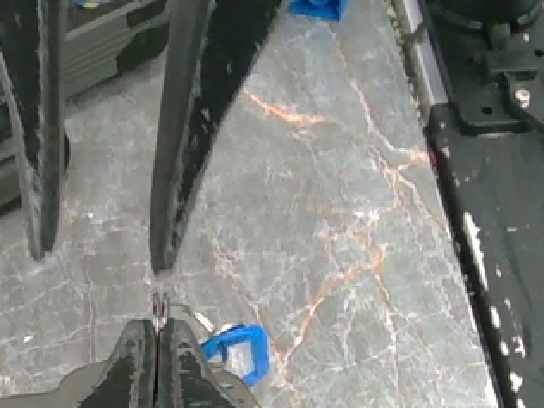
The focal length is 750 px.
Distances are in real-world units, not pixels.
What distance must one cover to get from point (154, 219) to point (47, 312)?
24.7 cm

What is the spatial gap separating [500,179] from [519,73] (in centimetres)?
6.9

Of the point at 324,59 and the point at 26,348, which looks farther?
the point at 324,59

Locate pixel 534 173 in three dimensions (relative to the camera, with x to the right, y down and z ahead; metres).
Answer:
(0.140, -0.016, 0.427)

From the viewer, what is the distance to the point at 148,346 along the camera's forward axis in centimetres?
12.9

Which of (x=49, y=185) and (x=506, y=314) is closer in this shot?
(x=49, y=185)

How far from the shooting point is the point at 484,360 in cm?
36.7

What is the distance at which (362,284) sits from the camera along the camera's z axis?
390 mm

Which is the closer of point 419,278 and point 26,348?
point 26,348

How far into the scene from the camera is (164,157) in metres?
0.15

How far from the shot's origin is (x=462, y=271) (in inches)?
15.95

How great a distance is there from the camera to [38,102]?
12.7cm

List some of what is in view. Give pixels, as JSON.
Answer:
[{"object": "thin wire keyring", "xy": [164, 310]}, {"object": "blue tag", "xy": [240, 348]}]

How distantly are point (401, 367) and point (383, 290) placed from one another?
4.2 cm

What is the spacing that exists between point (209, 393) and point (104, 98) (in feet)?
1.26

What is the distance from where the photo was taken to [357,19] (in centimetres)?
50.1

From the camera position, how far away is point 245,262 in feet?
1.30

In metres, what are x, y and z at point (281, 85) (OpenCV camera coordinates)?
(0.004, -0.072, 0.468)
